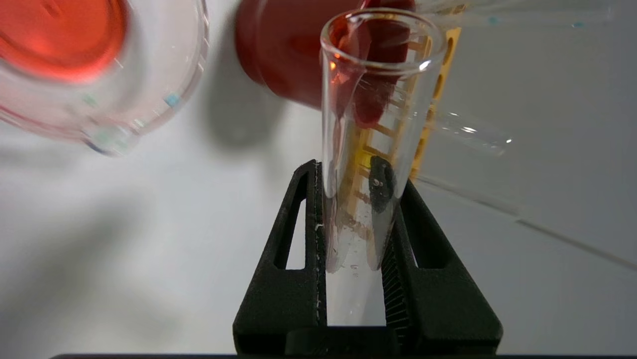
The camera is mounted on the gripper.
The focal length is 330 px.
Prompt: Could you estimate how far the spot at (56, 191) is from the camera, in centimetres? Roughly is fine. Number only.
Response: 16

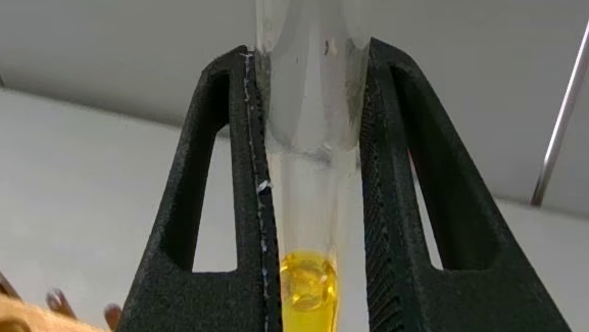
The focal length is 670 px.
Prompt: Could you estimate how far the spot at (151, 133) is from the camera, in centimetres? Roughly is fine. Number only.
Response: 47

